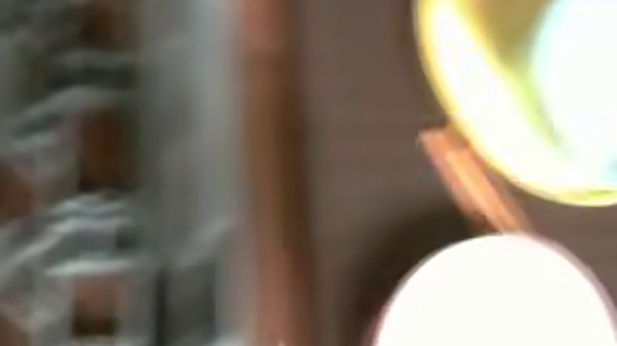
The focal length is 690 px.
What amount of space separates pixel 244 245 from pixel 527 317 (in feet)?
0.410

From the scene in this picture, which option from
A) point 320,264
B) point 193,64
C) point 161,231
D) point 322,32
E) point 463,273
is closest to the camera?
point 193,64

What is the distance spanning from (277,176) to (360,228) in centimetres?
4.5

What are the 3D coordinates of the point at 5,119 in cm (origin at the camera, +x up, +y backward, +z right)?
(2.0, -27.2, -10.9)

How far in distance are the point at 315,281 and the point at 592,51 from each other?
21.3cm

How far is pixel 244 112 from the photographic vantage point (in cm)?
31.7

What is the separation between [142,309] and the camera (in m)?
0.270

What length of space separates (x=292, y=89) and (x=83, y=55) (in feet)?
0.295

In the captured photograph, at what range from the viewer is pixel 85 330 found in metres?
0.269

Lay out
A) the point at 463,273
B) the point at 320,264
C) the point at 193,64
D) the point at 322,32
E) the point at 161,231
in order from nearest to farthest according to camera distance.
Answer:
the point at 193,64
the point at 161,231
the point at 463,273
the point at 320,264
the point at 322,32

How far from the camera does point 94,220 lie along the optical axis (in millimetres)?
273

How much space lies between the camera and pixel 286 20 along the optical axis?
13.24 inches

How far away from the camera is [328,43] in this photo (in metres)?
0.341

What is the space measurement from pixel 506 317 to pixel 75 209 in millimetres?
175

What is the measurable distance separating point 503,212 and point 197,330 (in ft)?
0.636

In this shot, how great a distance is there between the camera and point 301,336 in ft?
0.981

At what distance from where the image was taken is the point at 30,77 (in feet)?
0.921

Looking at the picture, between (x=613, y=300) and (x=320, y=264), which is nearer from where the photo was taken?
(x=320, y=264)

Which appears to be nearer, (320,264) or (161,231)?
(161,231)

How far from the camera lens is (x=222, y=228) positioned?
202 mm

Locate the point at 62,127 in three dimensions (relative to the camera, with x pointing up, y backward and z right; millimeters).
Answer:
(18, -280, -92)

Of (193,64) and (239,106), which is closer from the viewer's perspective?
(193,64)

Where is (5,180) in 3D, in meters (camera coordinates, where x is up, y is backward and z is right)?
(-0.003, -0.276, -0.110)
